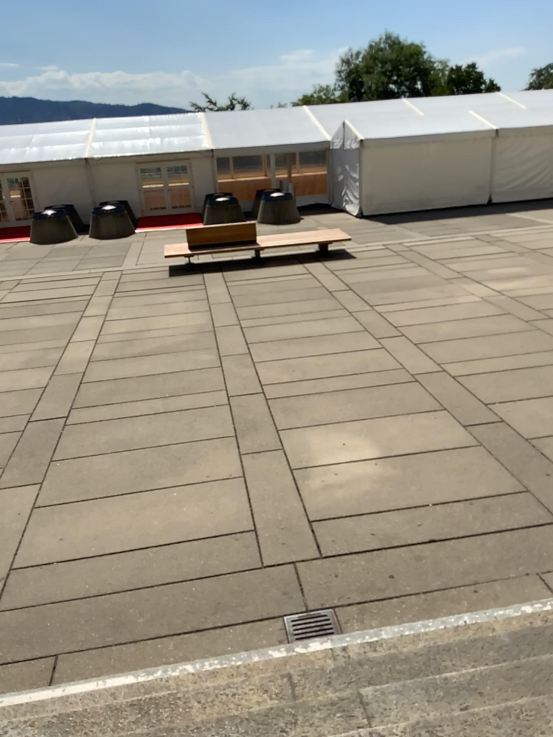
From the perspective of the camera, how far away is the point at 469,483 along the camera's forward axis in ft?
15.1

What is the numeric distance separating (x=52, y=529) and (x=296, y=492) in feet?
6.09

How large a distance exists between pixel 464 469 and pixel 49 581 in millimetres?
3136

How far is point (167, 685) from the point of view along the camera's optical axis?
9.55ft

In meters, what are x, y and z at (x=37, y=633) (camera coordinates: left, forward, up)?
(1.39, 3.54, -1.59)

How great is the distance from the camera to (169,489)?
16.2 feet

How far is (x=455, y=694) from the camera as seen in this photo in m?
2.45

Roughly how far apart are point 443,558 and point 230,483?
5.94ft

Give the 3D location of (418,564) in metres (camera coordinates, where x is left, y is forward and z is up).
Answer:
(-0.91, 3.90, -1.31)

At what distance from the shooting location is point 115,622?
362 centimetres

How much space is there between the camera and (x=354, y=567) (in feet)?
12.8

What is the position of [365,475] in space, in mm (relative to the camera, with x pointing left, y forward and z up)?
(-730, 4902, -925)

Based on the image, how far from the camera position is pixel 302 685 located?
8.98 feet

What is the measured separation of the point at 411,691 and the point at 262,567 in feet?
5.14

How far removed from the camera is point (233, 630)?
3516 mm

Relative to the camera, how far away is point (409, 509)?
4.44m
